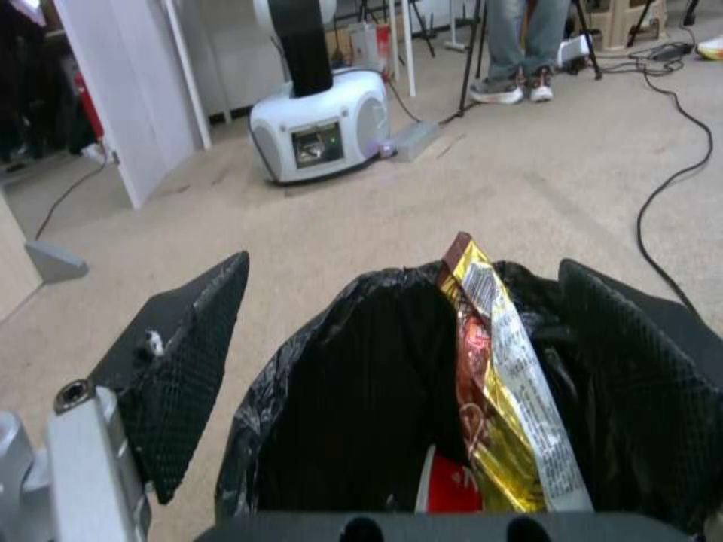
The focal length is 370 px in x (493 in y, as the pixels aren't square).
> Please tell me the depth of the black liner seen at column 354, row 406 as seen from the camera. A rough figure will do.
336 mm.
> Is it more than 200 mm from the camera to point column 535, row 329? Answer yes or no.
Yes.
> How far is point column 683, row 201 from me, looking through this camera? A rough figure will do.
856 mm.
> What's the camera's distance to the long shiny gold wrapper seen at column 493, row 378? A rough figure will do.
284 mm.
